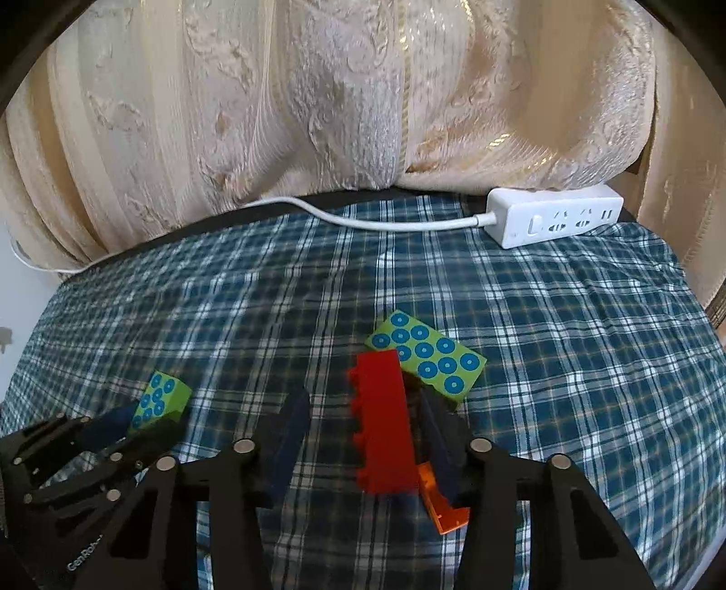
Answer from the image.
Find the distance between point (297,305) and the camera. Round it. That's 8 inches.
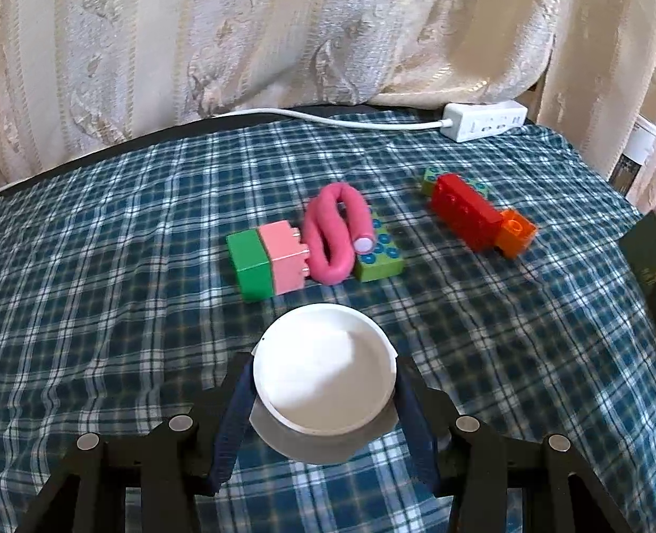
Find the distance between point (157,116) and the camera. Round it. That's 14 inches.
